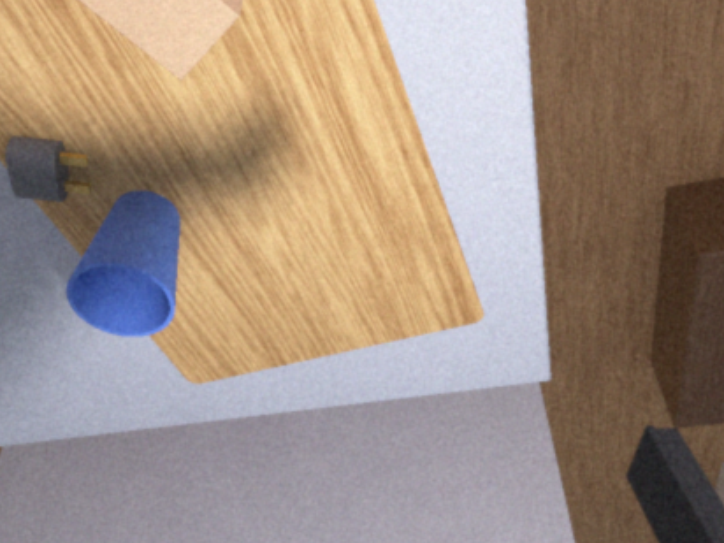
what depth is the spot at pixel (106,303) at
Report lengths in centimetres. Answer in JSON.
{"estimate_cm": 45.4}
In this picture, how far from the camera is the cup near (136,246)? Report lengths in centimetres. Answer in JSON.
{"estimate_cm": 42.0}
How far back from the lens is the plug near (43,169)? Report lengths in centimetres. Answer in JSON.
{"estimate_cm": 42.5}
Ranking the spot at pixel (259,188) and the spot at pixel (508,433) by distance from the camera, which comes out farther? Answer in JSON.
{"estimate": "spot at pixel (508,433)"}
